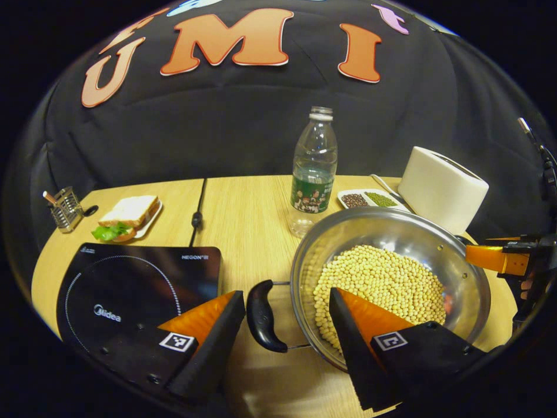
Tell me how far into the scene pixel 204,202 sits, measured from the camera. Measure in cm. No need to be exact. Roughly 40 cm.
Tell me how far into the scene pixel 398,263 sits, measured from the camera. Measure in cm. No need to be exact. Roughly 24 cm.
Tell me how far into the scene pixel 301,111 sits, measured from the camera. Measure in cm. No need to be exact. Roughly 48 cm.
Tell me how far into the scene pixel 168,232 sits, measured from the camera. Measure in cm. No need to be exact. Roughly 31 cm.
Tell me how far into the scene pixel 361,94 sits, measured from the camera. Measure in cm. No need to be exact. Roughly 44 cm.
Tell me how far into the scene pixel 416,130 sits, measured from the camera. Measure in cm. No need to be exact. Roughly 49 cm.
